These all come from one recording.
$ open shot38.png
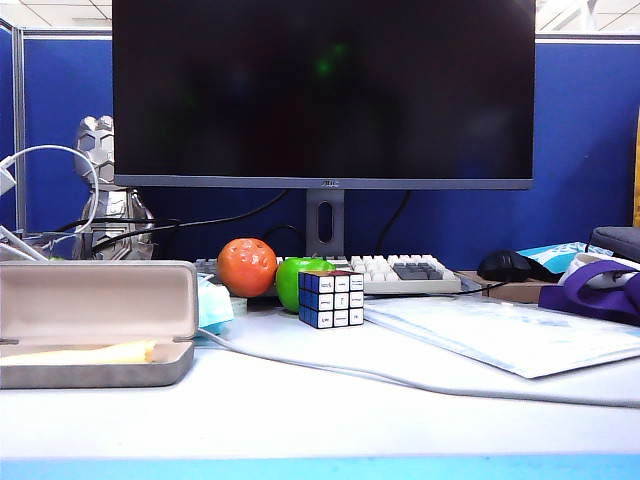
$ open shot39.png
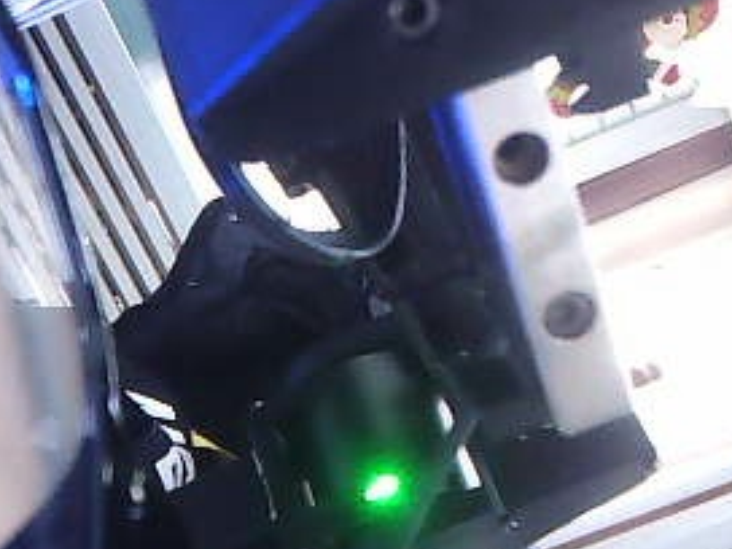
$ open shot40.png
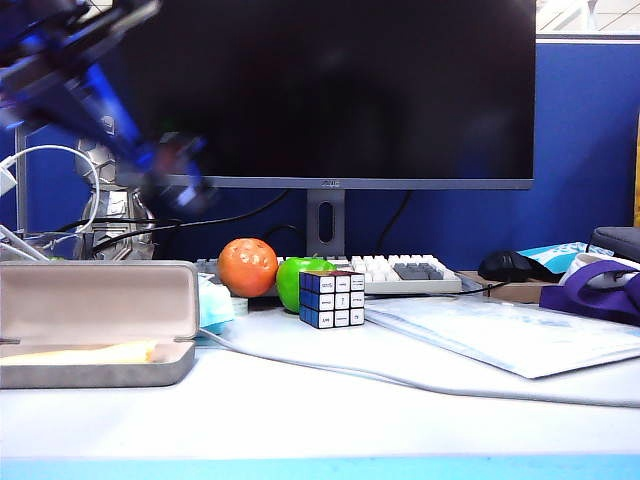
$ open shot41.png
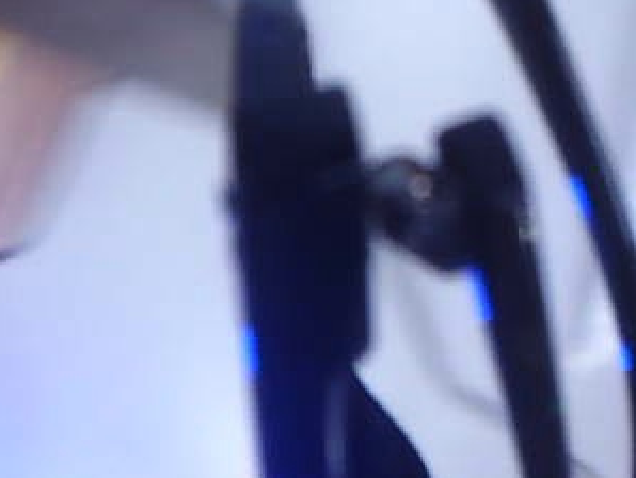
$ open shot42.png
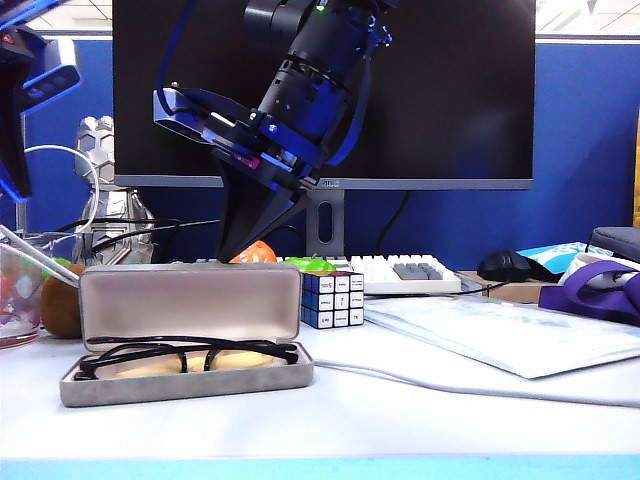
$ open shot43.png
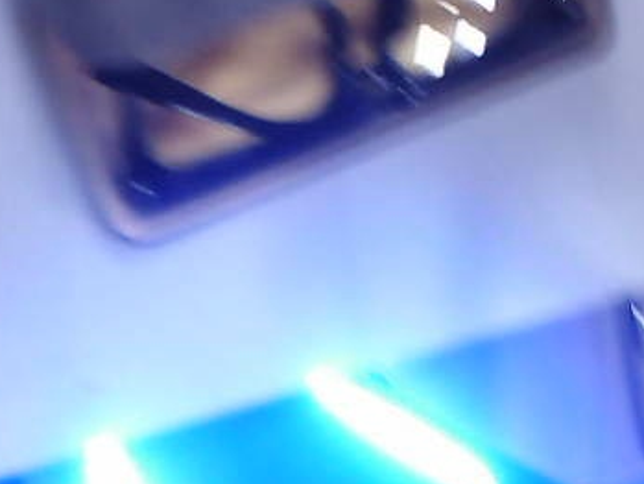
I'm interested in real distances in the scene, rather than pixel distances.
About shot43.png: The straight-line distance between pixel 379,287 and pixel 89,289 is 9 centimetres.
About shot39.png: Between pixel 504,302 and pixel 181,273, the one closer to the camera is pixel 504,302.
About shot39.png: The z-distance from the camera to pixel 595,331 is 16 centimetres.
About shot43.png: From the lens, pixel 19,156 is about 20 centimetres away.
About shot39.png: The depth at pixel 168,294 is 145 centimetres.
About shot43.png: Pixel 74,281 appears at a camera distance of 21 centimetres.
